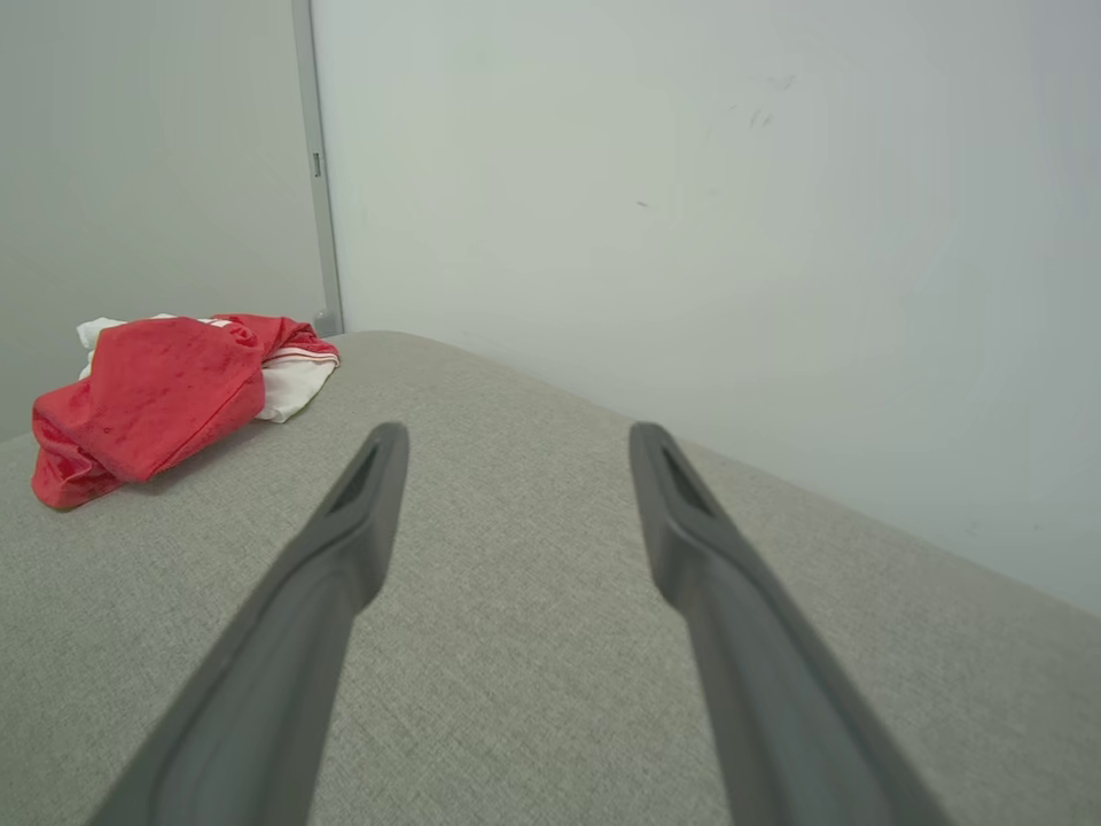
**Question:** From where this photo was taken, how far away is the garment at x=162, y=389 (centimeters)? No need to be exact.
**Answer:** 39 cm

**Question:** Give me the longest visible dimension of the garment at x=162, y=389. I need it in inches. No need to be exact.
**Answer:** 10 in

